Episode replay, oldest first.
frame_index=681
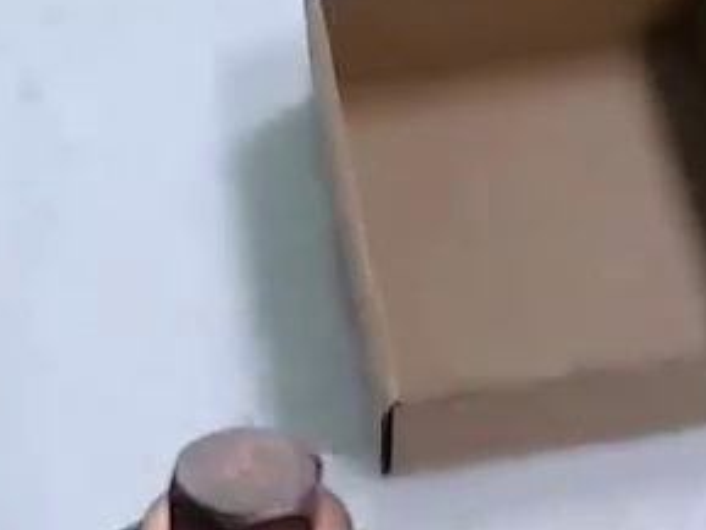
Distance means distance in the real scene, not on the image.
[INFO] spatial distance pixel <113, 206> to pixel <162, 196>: 0.7 in
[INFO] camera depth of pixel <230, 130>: 15.7 in
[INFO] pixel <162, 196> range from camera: 15.2 in
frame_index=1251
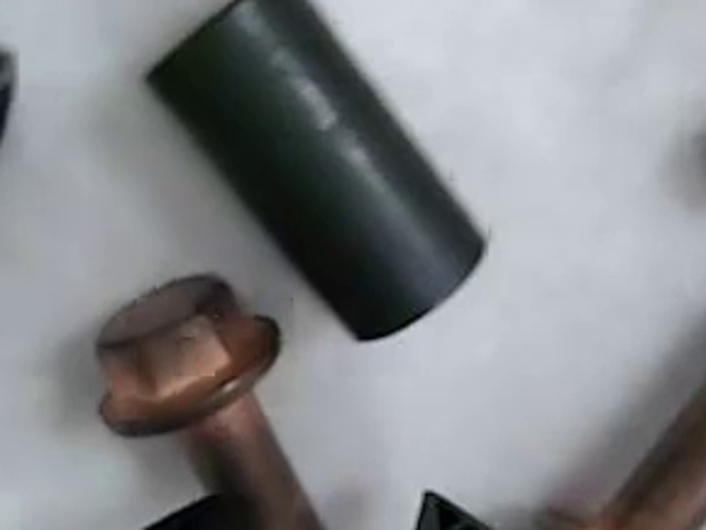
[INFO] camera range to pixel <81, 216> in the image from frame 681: 15.0 in
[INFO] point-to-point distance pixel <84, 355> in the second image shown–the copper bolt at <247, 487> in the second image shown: 0.9 in
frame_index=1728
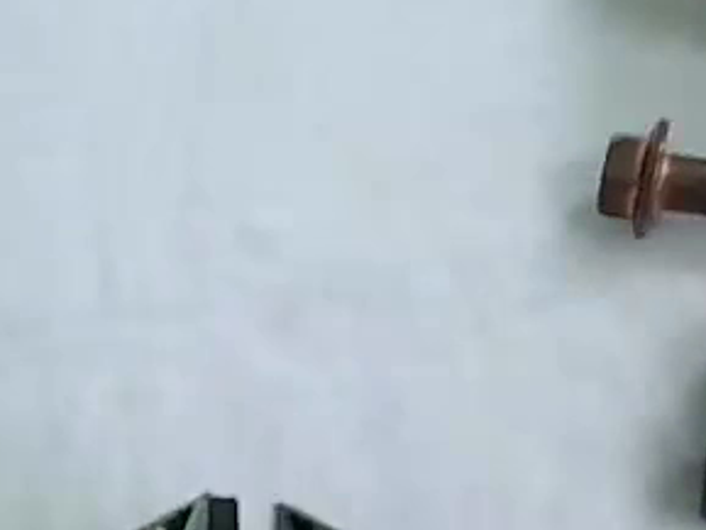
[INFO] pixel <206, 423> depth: 7.9 in
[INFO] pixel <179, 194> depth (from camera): 9.1 in
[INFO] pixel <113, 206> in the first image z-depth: 15.1 in
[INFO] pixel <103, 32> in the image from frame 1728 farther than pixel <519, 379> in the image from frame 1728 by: 2.6 in
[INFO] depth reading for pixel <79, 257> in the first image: 14.7 in
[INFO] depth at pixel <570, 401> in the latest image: 7.4 in
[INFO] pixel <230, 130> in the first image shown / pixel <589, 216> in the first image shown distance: 5.1 in
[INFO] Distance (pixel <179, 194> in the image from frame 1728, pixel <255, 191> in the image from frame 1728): 0.7 in
